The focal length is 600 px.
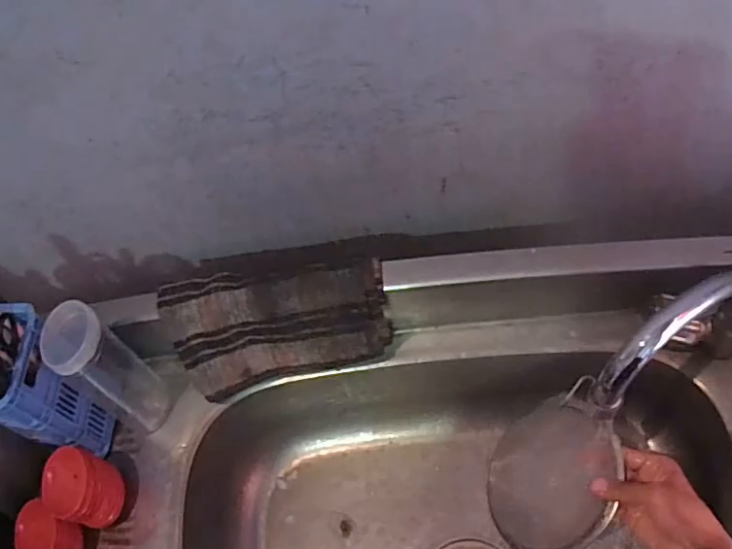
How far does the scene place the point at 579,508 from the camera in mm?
407

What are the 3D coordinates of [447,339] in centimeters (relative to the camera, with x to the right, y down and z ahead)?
(8.0, 6.3, 57.9)

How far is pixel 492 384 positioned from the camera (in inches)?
25.75

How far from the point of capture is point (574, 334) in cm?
57.1

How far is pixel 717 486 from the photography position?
0.501 metres

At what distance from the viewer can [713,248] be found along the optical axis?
1.593 feet

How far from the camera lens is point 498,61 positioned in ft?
1.499

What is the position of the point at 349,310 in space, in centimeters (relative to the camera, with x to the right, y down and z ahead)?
(-1.5, 3.2, 53.7)

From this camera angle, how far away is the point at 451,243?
65.6 centimetres

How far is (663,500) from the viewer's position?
0.357 metres

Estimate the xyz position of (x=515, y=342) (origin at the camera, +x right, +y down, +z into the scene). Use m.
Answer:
(0.148, 0.067, 0.577)

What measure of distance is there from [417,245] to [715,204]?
1.111 feet

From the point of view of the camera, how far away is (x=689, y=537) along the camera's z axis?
34.3 centimetres
